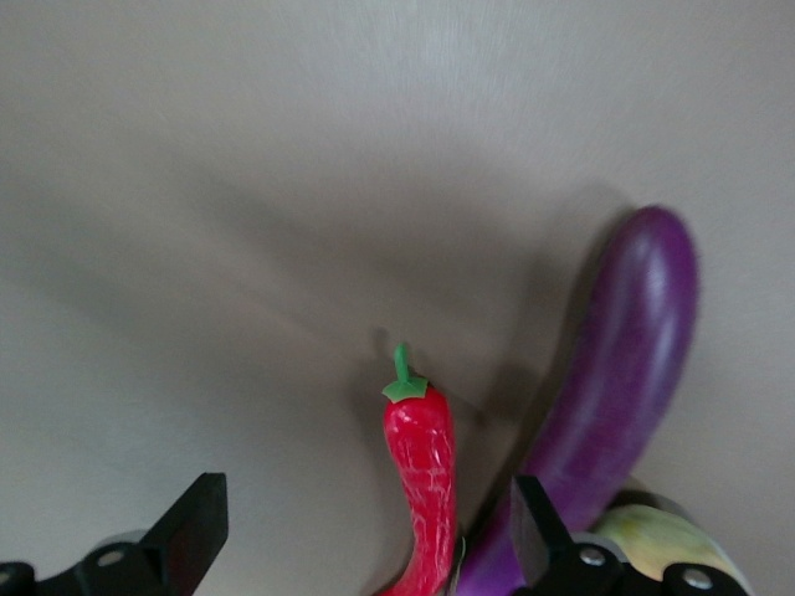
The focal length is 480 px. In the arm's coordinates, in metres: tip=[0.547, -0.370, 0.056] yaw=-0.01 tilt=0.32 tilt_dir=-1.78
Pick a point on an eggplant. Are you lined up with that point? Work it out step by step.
Eggplant: pixel (636, 328)
Going straight down, the gripper lands at: (385, 396)
Gap right in the image ≈ 0.093 m
Gap up in the image ≈ 0.045 m
Image right, in the arm's axes = (cos(yaw), sin(yaw)) = (cos(-0.01), sin(-0.01)) = (1.000, -0.010)
Image up, in the arm's axes = (-sin(yaw), cos(yaw)) = (0.010, 1.000)
Move = gap right × image right + gap up × image up = 0.093 × (1.000, -0.010) + 0.045 × (0.010, 1.000) = (0.093, 0.044) m
Target = tip + move = (0.547, -0.370) + (0.093, 0.044) = (0.640, -0.326) m
Length of the move = √(0.093² + 0.044²) = 0.103 m
Lined up (within 0.02 m)? 0.103 ≥ 0.02, so no
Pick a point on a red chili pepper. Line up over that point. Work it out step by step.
Red chili pepper: pixel (417, 421)
Going straight down, the gripper lands at: (385, 396)
Gap right in the image ≈ 0.014 m
Gap up in the image ≈ -0.007 m
Image right, in the arm's axes = (cos(yaw), sin(yaw)) = (cos(-0.01), sin(-0.01)) = (1.000, -0.010)
Image up, in the arm's axes = (-sin(yaw), cos(yaw)) = (0.010, 1.000)
Move = gap right × image right + gap up × image up = 0.014 × (1.000, -0.010) + (-0.007) × (0.010, 1.000) = (0.014, -0.007) m
Target = tip + move = (0.547, -0.370) + (0.014, -0.007) = (0.561, -0.377) m
Length of the move = √(0.014² + (-0.007)²) = 0.016 m
Lined up to begin with (within 0.02 m)? 0.016 < 0.02, so yes
